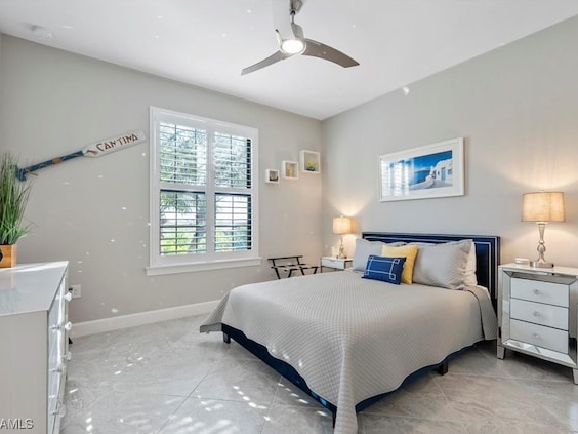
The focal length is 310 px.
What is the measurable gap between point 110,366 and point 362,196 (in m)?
3.39

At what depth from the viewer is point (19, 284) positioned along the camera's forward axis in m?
1.39

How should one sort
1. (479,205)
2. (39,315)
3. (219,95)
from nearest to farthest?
(39,315) → (479,205) → (219,95)

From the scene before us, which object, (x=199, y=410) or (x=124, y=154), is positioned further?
(x=124, y=154)

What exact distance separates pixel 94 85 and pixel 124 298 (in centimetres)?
219

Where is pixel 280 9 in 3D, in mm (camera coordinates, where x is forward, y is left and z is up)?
(1939, 55, 1302)

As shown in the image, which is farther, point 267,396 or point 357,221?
point 357,221

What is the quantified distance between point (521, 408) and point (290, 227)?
3190 mm

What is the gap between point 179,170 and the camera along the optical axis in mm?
3594

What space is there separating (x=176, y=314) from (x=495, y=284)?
3.34 meters

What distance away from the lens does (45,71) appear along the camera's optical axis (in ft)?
9.40

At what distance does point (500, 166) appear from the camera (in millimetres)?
2925

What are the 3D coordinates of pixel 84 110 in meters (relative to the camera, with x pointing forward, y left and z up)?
(3.05, 2.02, 1.05)

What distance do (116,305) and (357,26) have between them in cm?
350

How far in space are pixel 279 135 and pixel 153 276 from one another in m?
2.51

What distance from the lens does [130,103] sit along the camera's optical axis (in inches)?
130

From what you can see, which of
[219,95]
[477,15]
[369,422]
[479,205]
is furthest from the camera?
[219,95]

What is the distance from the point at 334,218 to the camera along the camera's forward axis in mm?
4599

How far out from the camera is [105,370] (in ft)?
7.72

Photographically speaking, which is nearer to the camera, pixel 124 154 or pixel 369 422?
pixel 369 422

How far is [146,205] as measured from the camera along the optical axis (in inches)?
133

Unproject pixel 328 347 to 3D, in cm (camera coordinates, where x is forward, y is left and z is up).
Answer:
(171, -22, -72)

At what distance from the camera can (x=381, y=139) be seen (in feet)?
13.2
